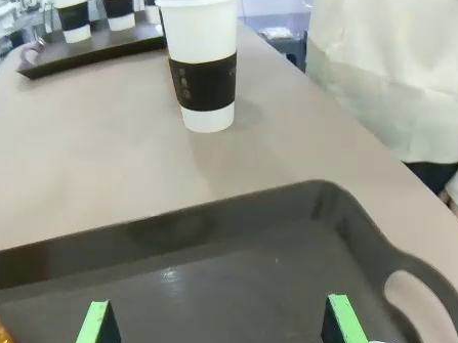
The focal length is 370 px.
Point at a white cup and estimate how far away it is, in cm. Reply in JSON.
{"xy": [199, 51], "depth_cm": 35.4}
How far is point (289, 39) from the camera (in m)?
2.163
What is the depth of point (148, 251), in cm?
27.7
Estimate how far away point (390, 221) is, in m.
0.308
